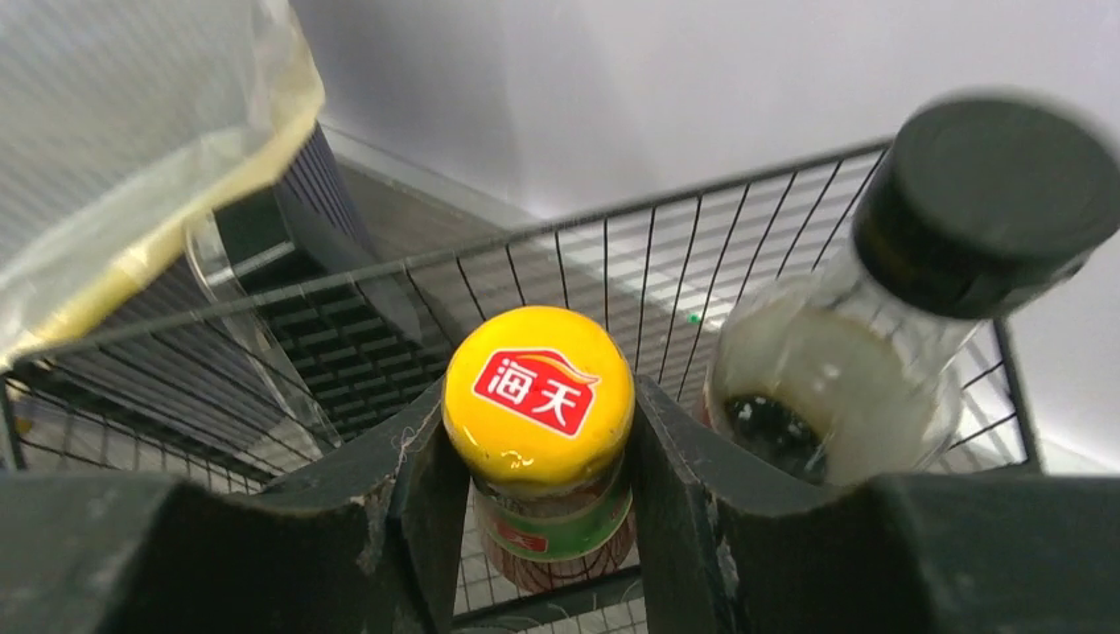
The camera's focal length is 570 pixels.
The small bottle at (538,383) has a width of 3.0 cm.
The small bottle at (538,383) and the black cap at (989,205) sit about 7.3 cm from each other.
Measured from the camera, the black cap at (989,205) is 7.9 cm away.
